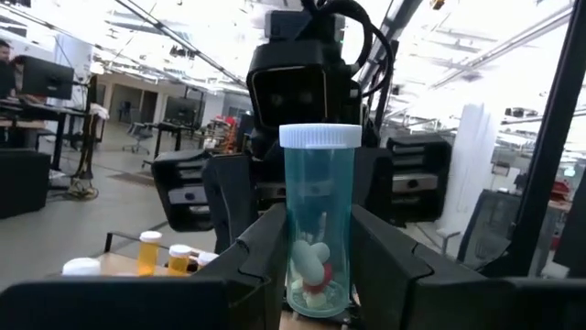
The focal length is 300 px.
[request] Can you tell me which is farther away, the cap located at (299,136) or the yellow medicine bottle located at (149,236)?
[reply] I'd go with the yellow medicine bottle.
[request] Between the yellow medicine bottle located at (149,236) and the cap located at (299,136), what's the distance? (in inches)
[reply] Close to 15.1 in.
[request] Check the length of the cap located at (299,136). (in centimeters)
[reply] It's about 2.5 cm long.
